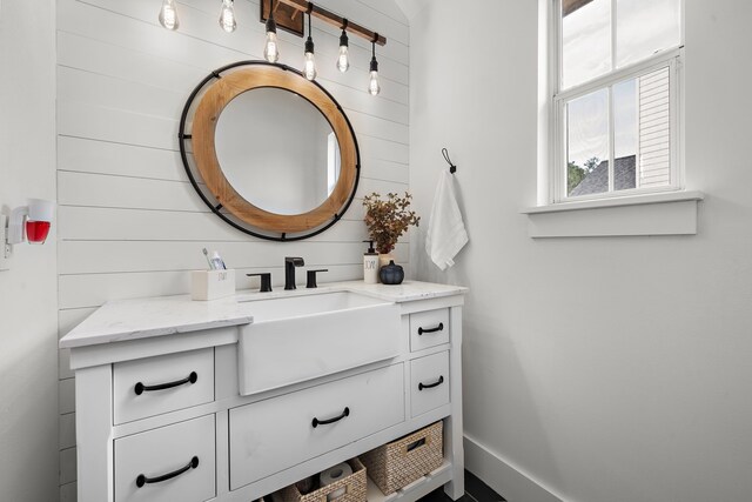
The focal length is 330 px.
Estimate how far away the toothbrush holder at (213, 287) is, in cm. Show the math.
Edge pixels: (190, 285), (235, 285)
True size ≈ 17.3 cm
Size in pixels = 235 − 190 = 45 px
Distance = focal length × true size ÷ size in pixels = 330 × 17.3 ÷ 45 = 126.9 cm
